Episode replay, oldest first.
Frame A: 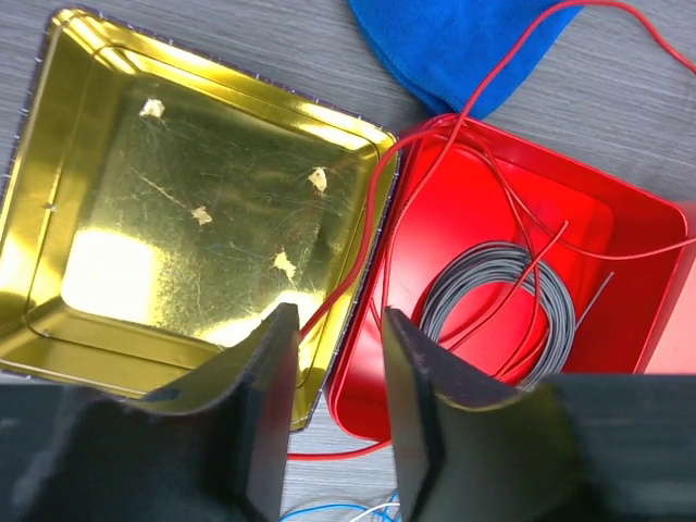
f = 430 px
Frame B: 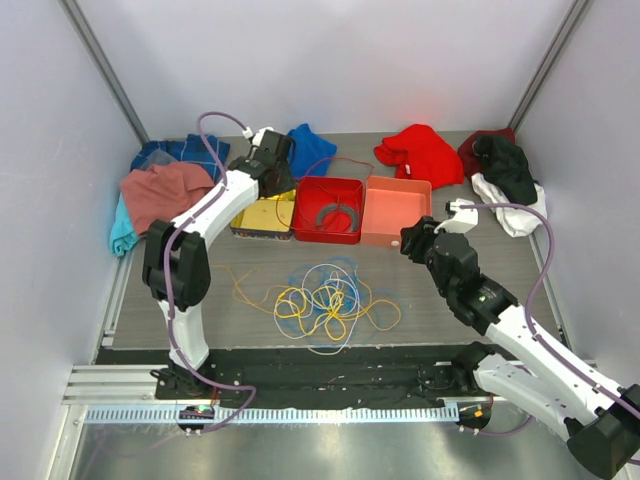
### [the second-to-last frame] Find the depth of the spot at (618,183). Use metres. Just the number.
0.244

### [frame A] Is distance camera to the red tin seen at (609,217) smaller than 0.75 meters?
Yes.

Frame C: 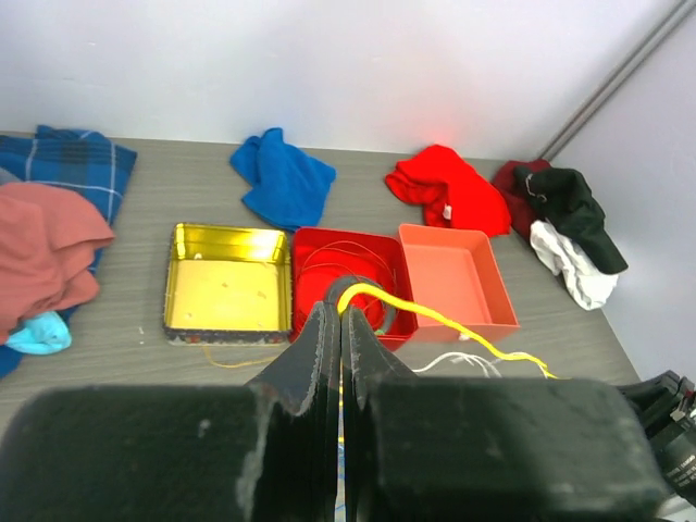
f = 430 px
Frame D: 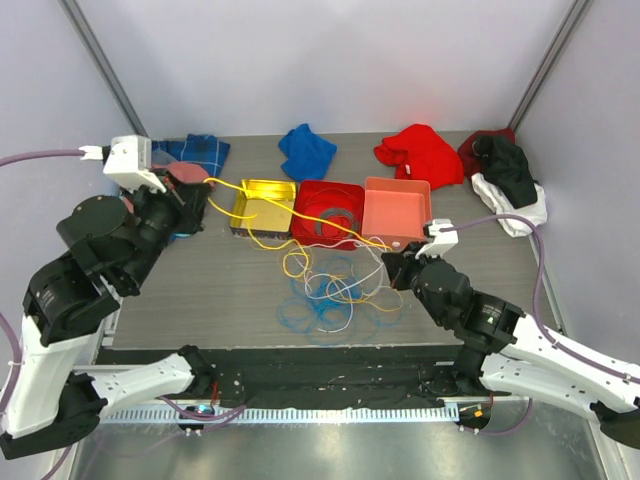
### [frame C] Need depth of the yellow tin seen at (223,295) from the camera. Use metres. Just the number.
0.636

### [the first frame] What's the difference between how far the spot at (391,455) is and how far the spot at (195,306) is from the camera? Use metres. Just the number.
0.048

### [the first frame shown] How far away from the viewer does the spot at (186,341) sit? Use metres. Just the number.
0.259

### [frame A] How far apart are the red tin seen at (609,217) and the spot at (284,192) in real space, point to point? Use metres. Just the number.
0.233

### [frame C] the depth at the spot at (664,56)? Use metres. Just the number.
0.788

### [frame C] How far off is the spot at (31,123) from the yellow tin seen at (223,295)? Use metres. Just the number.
0.423

